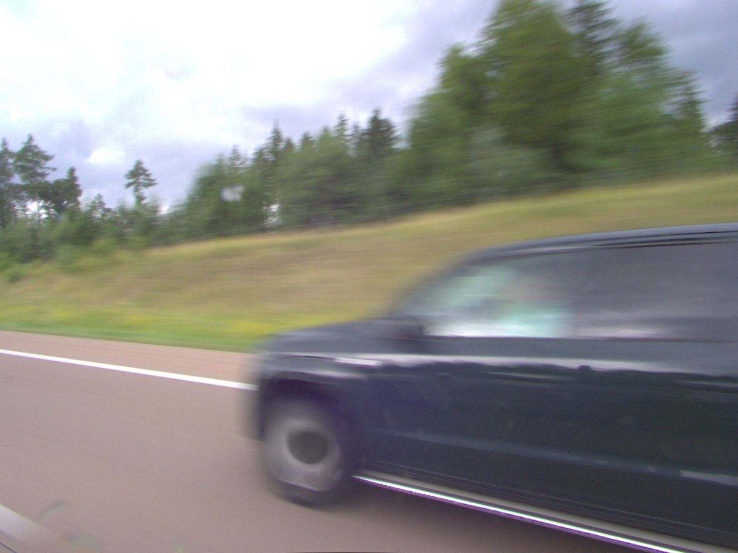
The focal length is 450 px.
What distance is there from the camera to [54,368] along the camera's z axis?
27.7 ft

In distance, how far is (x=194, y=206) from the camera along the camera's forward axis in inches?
1531

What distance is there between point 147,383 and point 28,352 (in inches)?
229

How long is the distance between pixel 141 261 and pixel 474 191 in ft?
68.5

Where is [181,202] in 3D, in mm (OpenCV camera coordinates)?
(-17973, -6763, 42460)

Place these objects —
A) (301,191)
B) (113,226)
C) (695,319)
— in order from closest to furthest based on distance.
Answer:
(695,319)
(301,191)
(113,226)

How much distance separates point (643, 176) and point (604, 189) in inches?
267

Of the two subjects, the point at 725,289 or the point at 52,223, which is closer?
the point at 725,289

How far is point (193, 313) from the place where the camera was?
53.6 feet

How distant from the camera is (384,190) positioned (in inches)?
1159

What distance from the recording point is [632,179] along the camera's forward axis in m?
25.1

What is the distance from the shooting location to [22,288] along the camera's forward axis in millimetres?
29320

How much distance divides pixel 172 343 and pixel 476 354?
459 inches

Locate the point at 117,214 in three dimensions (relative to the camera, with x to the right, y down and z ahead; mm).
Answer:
(-24280, -5701, 42387)

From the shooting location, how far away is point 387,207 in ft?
95.5

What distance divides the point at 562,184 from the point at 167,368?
94.1 ft

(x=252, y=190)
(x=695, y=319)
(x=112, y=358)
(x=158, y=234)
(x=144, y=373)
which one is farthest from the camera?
(x=158, y=234)

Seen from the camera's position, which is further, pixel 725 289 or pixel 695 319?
pixel 695 319

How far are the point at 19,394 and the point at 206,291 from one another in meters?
14.0

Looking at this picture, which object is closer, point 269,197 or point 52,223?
point 269,197

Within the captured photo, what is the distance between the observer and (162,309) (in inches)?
758

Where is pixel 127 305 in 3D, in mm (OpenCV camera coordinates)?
(-10848, 1267, 19678)

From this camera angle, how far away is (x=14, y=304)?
85.1ft
